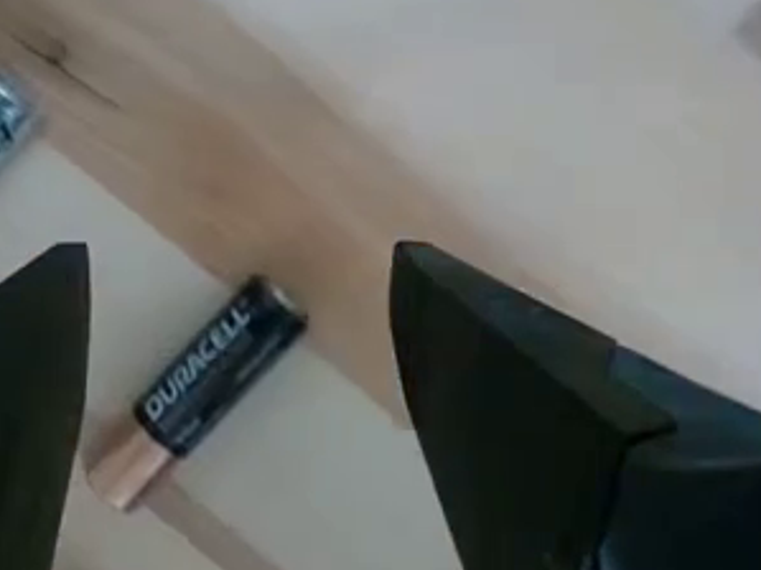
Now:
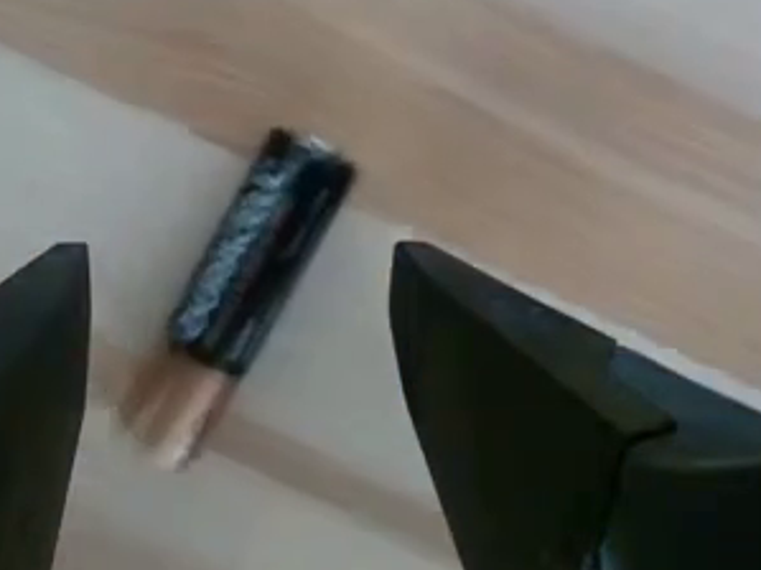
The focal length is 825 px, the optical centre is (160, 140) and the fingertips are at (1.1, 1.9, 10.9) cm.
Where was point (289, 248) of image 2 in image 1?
[241, 372]
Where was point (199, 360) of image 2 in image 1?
[154, 437]
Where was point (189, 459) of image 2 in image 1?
[129, 507]
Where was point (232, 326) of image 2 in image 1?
[182, 420]
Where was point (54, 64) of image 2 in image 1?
[101, 181]
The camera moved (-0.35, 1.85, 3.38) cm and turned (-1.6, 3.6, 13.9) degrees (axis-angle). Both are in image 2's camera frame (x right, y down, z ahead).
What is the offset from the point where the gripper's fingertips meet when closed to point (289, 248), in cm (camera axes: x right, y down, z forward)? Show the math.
Same point in image 1: (241, 372)
Lens distortion: small
Without the rotation = (241, 372) rotated by (1.6, -3.6, -13.9) degrees = (239, 327)
Disparity in y = 327 - 248 = 79 px
Pixels from centre = 327 - 140 = 187 px
Depth = (focal length · move down - pixels from centre · move ahead) / disparity = (825 · 1.85 - 187 · 3.38) / 79 = (1526.25 - 632.06) / 79 = 894.19 / 79 = 11.3 cm
Right of the camera = (x - centre x) · depth / focal length = (289 - 160) · 11.3 / 825 = 1.8 cm
Down from the camera = (y - centre y) · depth / focal length = (248 - 140) · 11.3 / 825 = 1.5 cm
Offset = (right, down, depth) - fingertips = (1.8, 1.5, 11.3) - (1.1, 1.9, 10.9) = (0.7, -0.4, 0.4) cm
If I closed now, would that point be between the fingertips? maybe
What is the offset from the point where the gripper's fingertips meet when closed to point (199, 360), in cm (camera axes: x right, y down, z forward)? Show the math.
Same point in image 1: (154, 437)
Lens distortion: small
Without the rotation = (154, 437) rotated by (1.6, -3.6, -13.9) degrees = (171, 410)
Disparity in y = 410 - 360 = 50 px
Pixels from centre = 410 - 140 = 270 px
Depth = (focal length · move down - pixels from centre · move ahead) / disparity = (825 · 1.85 - 270 · 3.38) / 50 = (1526.25 - 912.6) / 50 = 613.65 / 50 = 12.3 cm
Right of the camera = (x - centre x) · depth / focal length = (199 - 160) · 12.3 / 825 = 0.6 cm
Down from the camera = (y - centre y) · depth / focal length = (360 - 140) · 12.3 / 825 = 3.3 cm
Offset = (right, down, depth) - fingertips = (0.6, 3.3, 12.3) - (1.1, 1.9, 10.9) = (-0.5, 1.4, 1.4) cm
If I closed now, would that point be between the fingertips? no
